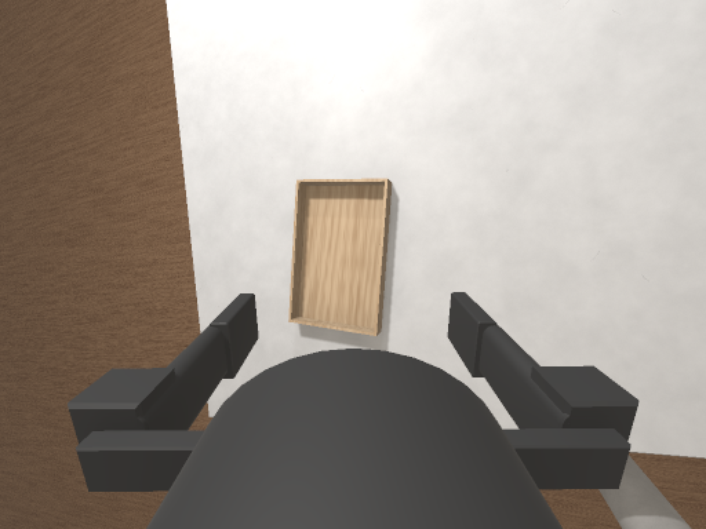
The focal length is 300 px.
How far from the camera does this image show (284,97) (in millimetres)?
505

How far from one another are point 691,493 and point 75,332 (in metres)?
3.138

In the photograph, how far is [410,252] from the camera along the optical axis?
444 millimetres

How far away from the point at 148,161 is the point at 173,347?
3.539 feet

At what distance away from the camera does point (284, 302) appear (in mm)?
517

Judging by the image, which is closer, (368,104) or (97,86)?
(368,104)

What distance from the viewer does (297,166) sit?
1.644 feet

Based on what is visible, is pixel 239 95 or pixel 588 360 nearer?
pixel 588 360

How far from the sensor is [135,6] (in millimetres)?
1744

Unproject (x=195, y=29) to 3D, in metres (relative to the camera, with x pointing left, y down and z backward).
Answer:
(0.292, -0.435, -0.562)

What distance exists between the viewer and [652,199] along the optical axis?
35.1 centimetres

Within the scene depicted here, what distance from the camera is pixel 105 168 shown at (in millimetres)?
1869

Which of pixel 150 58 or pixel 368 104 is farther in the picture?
pixel 150 58

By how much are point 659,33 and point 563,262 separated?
0.275 m

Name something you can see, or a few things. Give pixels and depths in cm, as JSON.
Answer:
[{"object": "tray", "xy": [339, 254], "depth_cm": 47.8}]

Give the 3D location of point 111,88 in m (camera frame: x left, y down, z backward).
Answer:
(1.460, -1.061, -1.832)

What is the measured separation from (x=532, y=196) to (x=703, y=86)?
197 mm

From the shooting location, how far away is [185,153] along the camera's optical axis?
57.9 cm
